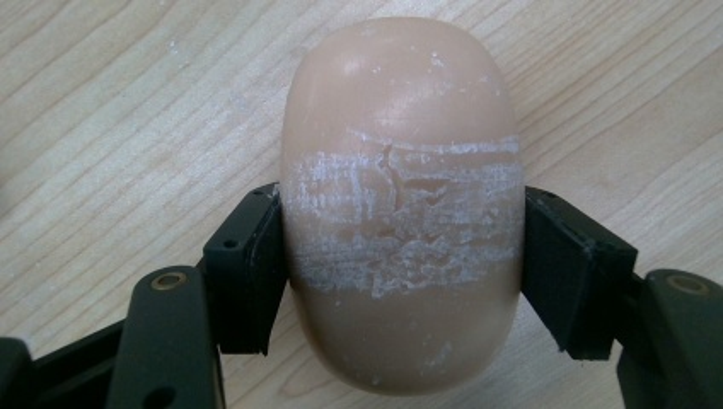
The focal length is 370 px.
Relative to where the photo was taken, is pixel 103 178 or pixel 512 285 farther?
pixel 103 178

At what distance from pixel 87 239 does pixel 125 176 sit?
2.3 cm

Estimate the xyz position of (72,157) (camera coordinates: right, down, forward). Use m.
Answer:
(-0.084, -0.014, 0.107)

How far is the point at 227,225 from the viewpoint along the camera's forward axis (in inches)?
2.85

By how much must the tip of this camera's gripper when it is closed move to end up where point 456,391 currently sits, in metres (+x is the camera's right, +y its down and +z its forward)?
(0.020, 0.057, 0.005)

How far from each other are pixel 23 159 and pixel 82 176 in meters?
0.018

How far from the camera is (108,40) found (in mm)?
102

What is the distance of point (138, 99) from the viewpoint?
10.4 cm

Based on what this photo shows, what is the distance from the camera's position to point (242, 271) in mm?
65

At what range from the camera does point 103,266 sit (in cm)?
11.2

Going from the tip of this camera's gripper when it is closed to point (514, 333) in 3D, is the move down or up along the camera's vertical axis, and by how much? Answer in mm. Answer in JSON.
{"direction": "down", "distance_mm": 38}

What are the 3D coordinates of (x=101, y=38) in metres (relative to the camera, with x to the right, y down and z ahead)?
(-0.072, -0.046, 0.102)

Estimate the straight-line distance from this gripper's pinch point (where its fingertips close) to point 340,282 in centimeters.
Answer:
4.4

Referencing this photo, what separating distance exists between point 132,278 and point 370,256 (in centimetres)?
8.4

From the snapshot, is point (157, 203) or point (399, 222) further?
point (157, 203)

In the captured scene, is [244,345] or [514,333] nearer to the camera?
[244,345]

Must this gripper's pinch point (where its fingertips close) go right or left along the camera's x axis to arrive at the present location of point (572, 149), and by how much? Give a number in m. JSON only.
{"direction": "right", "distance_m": 0.050}

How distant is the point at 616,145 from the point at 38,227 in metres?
0.171

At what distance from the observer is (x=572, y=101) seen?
10.3 centimetres

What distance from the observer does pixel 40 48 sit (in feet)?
0.336

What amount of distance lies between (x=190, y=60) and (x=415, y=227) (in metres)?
0.080

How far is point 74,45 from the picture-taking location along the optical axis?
0.102 meters

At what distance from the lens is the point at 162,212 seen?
0.109m

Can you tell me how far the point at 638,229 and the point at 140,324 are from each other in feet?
0.417

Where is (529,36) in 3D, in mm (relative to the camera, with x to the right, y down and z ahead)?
(46, -46, 101)
